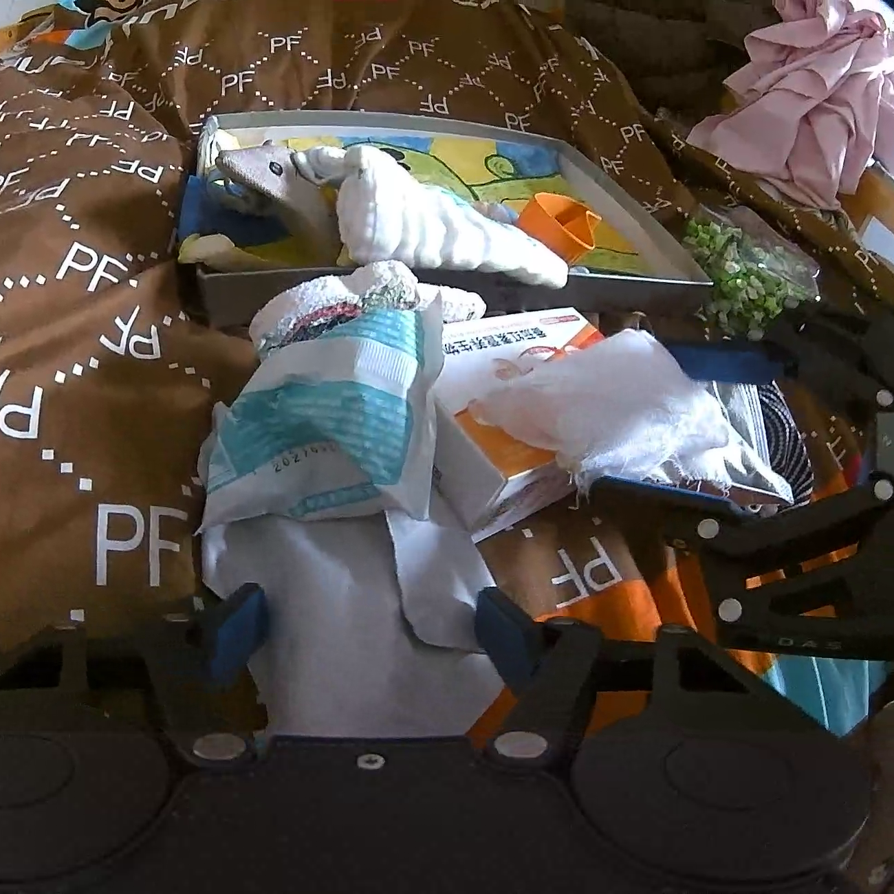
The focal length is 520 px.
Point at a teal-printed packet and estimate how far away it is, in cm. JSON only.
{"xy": [332, 430], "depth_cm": 14.8}
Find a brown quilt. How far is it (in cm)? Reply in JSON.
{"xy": [19, 383], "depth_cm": 15.3}
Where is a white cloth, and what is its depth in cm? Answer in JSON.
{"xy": [619, 408], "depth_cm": 15.7}
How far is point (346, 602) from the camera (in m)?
0.15
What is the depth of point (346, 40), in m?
0.42
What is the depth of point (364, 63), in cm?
40.2
